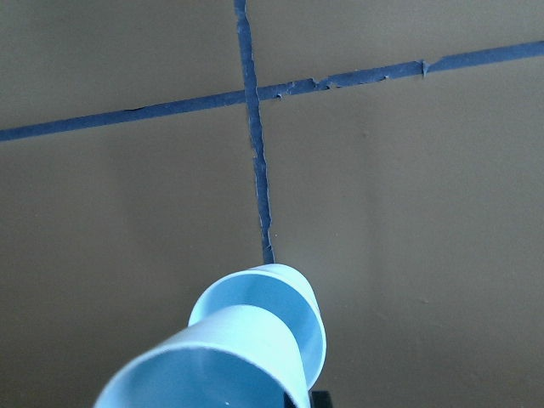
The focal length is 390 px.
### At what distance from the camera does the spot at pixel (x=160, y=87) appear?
Approximately 31.3 cm

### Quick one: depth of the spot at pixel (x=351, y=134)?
Approximately 28.9 cm

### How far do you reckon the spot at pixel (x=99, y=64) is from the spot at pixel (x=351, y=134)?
Approximately 21.3 cm

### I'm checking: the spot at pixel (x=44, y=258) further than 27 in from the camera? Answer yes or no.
No

